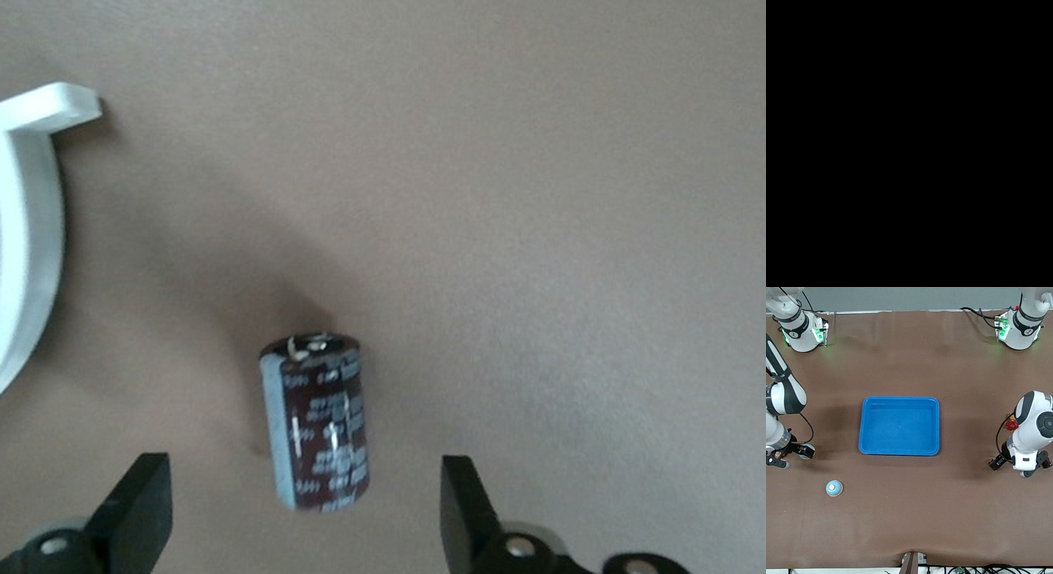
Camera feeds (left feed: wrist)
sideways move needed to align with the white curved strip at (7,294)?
Looks like 80 mm left.

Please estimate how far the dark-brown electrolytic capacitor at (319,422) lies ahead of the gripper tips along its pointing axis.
I'd say 14 mm.

